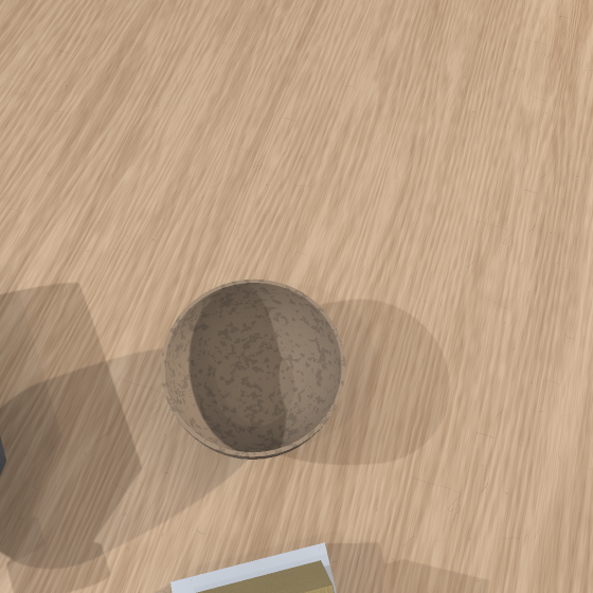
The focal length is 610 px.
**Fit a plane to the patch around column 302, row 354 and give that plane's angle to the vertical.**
about 43°

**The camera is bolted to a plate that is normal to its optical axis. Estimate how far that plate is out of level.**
about 24°

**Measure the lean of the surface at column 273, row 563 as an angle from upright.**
about 90°

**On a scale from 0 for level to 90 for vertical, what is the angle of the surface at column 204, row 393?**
about 41°

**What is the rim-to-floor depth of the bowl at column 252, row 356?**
about 1.8 inches

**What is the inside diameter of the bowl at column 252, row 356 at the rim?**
about 3.5 inches

